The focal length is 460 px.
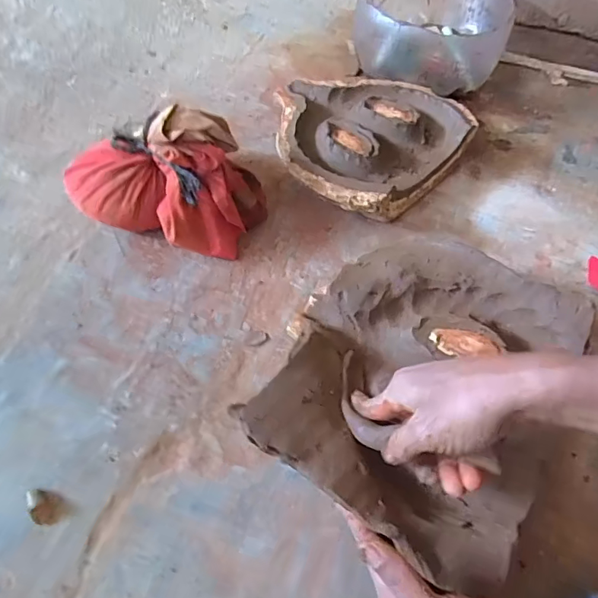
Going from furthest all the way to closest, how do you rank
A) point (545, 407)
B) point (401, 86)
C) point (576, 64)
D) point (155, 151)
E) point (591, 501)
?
point (576, 64) → point (401, 86) → point (155, 151) → point (591, 501) → point (545, 407)

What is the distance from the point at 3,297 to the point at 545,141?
77.8 cm

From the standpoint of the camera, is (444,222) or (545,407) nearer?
(545,407)

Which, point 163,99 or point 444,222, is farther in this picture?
point 163,99

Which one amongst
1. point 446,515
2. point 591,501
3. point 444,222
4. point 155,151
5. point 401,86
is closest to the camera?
point 446,515

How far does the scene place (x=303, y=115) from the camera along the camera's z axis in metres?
0.65

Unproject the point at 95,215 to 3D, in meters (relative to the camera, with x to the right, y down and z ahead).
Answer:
(-0.242, -0.099, 0.551)

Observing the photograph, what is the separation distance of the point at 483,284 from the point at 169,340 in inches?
13.35

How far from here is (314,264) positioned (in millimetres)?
580

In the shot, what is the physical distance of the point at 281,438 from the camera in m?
0.38

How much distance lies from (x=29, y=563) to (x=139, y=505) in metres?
0.10

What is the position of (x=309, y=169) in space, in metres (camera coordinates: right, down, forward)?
(0.014, -0.161, 0.579)

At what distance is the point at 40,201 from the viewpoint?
0.61 metres

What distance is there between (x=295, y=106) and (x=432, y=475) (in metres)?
0.51

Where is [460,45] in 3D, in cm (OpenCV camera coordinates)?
(22.8, -35.7, 65.5)

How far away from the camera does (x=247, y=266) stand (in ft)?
1.89

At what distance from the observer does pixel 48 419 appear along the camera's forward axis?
455mm

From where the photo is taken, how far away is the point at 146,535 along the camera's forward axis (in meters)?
0.41

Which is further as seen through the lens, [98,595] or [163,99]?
[163,99]

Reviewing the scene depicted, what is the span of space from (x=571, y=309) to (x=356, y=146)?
1.061ft

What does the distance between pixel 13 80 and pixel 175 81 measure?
0.25 m

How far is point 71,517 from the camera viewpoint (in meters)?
0.41

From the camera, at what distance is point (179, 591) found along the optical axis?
1.275 ft
